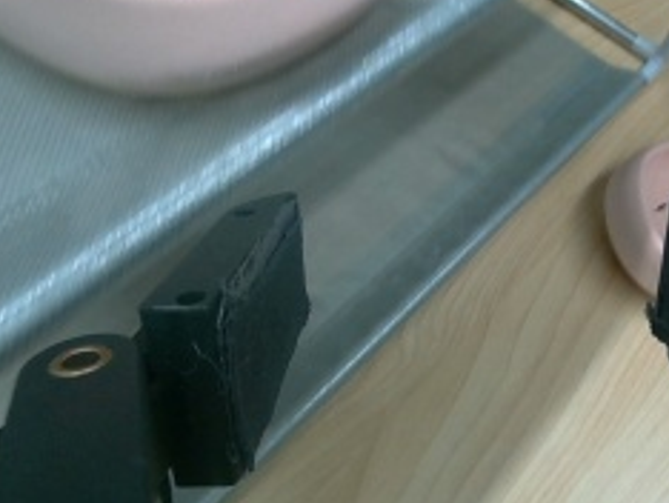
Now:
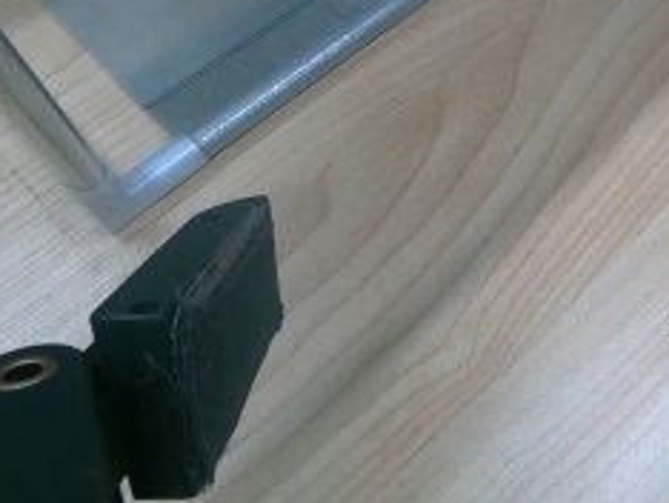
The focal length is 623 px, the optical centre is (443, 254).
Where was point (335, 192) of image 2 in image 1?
out of view
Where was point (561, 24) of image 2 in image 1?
[393, 452]
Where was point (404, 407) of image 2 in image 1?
out of view
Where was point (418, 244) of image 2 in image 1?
out of view
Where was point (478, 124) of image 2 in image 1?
out of view
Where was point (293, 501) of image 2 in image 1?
out of view
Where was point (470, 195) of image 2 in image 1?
out of view
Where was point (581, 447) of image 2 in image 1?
out of view
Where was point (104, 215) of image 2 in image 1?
out of view
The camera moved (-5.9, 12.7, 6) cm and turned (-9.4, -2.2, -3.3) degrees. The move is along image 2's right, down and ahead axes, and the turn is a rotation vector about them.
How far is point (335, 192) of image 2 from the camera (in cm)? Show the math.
Same point in image 1: out of view, so can't triangulate
Estimated depth ≈ 19.7 cm
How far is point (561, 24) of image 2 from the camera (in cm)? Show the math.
Same point in image 1: (393, 452)
Lens distortion: small
Corrected for the turn = (393, 452) rotated by (9.4, 2.2, 3.3) degrees = (410, 341)
Parallax in y = 341 - 24 = 317 px
Pixels from centre = 341 - 254 = 87 px
Depth = (focal length × move down - pixels from centre × move ahead) / parallax = (623 × 12.7 - 87 × 6) / 317 = (7912.1 - 522) / 317 = 7390.1 / 317 = 23.3 cm
